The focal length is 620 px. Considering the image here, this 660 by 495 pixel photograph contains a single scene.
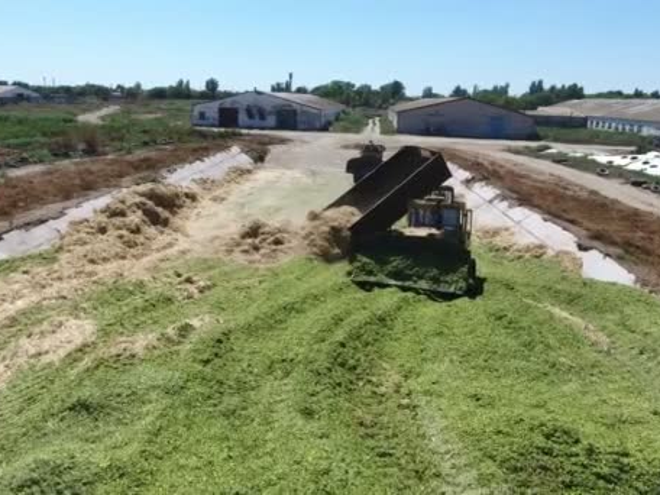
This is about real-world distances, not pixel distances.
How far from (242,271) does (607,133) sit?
49637 millimetres

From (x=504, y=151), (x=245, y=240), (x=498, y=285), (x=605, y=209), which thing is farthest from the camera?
(x=504, y=151)

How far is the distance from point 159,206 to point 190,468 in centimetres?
1369

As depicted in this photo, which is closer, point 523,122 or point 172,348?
point 172,348

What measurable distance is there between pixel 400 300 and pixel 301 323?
1.99 metres

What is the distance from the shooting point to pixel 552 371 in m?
8.64

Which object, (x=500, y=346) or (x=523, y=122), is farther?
(x=523, y=122)

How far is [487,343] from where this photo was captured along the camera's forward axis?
9.33 meters

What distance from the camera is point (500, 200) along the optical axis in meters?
21.9

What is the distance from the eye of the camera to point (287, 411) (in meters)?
7.50

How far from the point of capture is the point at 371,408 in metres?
7.88

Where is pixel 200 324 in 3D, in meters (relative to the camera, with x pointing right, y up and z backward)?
(-2.14, -1.28, -10.26)

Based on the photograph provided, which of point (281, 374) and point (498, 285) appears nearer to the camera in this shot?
point (281, 374)

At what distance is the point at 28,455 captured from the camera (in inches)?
258

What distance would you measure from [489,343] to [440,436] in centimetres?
258

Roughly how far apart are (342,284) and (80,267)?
18.7 feet

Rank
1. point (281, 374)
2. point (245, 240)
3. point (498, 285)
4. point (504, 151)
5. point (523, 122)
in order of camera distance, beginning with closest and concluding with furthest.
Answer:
point (281, 374) < point (498, 285) < point (245, 240) < point (504, 151) < point (523, 122)

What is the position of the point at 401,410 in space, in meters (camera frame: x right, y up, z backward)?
(0.91, -2.06, -7.86)

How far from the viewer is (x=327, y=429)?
712cm

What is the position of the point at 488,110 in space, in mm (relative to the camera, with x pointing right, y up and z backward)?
(14335, 12373, -56253)

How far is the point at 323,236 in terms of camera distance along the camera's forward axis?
14.9 m

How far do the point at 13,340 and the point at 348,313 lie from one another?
5.35 m

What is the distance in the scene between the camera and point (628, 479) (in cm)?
606
